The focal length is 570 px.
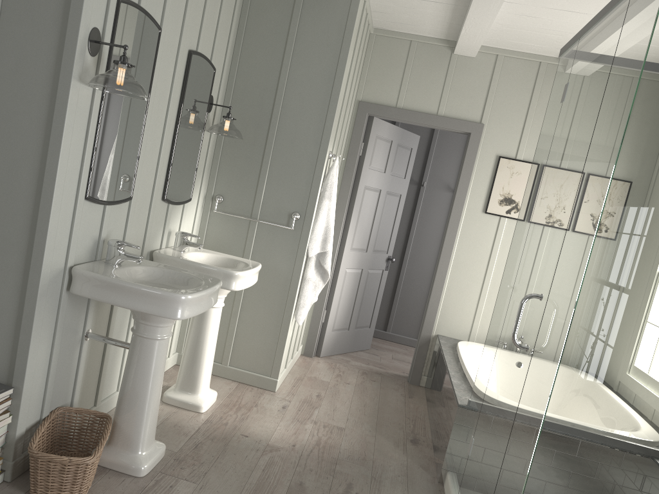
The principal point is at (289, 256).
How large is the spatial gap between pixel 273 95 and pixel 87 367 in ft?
6.83

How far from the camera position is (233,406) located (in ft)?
11.7

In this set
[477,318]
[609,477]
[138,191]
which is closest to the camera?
[609,477]

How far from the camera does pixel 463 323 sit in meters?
4.66

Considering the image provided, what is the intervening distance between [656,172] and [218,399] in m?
2.72

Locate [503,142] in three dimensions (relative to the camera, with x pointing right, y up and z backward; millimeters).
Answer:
(1688, 895, -4485)

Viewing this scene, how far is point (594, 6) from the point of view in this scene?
3281 millimetres

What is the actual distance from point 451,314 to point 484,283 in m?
0.36

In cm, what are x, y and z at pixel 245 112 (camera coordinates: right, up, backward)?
(-30, 96, -381)

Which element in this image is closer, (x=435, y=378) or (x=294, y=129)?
(x=294, y=129)

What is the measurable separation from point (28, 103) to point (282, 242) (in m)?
1.98

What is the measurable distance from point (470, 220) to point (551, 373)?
2.86 metres

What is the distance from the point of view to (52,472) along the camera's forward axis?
2.22 metres

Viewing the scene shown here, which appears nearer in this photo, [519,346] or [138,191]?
[519,346]

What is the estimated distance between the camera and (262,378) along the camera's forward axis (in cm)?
394

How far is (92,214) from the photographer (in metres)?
2.51

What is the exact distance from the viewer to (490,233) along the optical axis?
15.0 feet

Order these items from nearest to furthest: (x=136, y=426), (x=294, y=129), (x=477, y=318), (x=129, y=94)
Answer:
(x=129, y=94), (x=136, y=426), (x=294, y=129), (x=477, y=318)

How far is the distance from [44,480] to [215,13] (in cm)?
261

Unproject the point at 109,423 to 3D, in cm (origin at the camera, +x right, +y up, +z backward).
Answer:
(-81, -76, -256)

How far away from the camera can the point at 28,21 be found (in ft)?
7.05

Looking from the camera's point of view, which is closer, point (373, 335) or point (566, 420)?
point (566, 420)

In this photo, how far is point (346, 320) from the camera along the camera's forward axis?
5.13 m
